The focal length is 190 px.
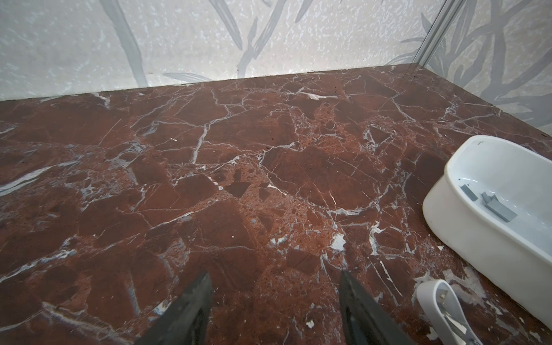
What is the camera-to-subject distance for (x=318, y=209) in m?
0.234

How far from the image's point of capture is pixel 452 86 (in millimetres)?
517

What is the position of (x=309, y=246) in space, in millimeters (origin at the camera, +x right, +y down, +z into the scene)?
(36, 74, 205)

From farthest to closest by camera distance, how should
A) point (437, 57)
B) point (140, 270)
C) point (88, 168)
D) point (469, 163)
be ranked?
point (437, 57) > point (469, 163) > point (88, 168) > point (140, 270)

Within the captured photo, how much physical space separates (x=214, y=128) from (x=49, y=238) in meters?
0.214

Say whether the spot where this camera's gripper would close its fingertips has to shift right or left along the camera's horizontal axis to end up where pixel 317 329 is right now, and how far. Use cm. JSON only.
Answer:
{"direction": "right", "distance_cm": 3.6}

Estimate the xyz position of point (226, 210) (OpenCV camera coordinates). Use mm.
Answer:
(-55, 42, 221)

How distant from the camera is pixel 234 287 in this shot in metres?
0.174

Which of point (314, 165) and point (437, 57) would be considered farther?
point (437, 57)

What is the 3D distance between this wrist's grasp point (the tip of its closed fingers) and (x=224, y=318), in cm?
9.9

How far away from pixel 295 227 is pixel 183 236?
0.118 meters

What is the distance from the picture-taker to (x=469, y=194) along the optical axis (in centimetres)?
26.7

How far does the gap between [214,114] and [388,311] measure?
333 millimetres

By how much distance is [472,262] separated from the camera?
201 mm

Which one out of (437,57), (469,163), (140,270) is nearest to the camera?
(140,270)

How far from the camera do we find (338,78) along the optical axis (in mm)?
475

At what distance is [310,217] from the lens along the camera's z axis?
0.743 ft

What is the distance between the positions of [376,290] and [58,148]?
0.410m

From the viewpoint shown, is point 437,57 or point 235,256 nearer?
point 235,256

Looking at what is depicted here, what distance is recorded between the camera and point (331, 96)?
413mm

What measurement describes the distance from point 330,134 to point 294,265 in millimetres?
214

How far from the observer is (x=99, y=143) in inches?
10.46

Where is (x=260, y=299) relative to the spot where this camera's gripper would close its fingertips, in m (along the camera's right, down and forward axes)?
(-0.013, 0.054, 0.076)

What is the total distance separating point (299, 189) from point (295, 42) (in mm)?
376

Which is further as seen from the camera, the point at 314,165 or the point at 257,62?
the point at 257,62

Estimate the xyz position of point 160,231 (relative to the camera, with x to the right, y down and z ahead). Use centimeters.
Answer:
(-11.8, 5.8, 19.9)

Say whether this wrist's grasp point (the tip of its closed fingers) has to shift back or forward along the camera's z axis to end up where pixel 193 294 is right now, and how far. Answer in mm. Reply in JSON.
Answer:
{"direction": "back", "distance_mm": 17}
